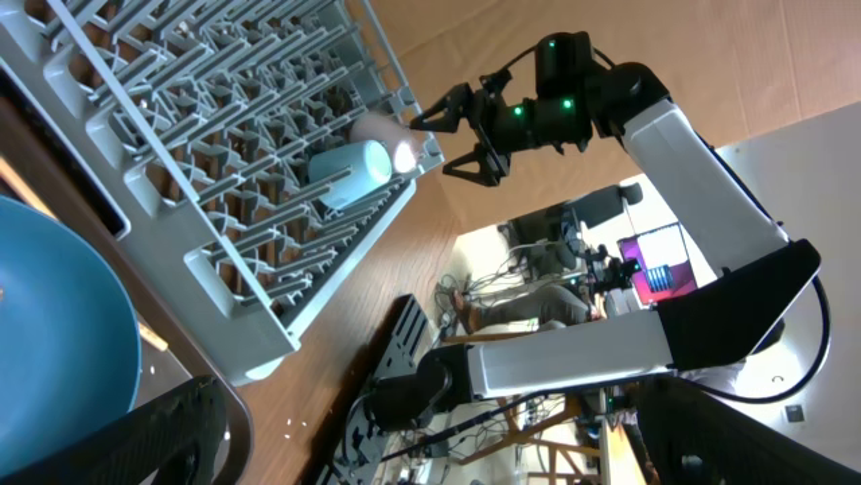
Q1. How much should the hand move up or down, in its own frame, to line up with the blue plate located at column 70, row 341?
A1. 11.5cm down

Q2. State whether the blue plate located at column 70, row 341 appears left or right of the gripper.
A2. Left

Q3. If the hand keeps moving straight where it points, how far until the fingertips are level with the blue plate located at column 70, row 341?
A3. Around 16.0cm

